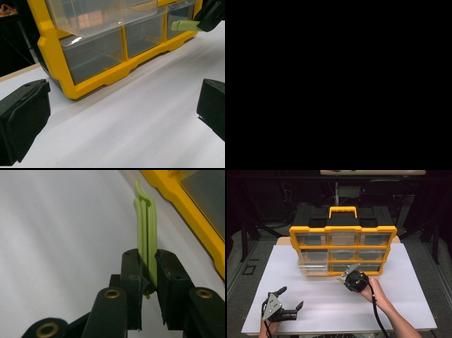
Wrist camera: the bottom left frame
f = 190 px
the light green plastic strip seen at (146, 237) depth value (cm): 9
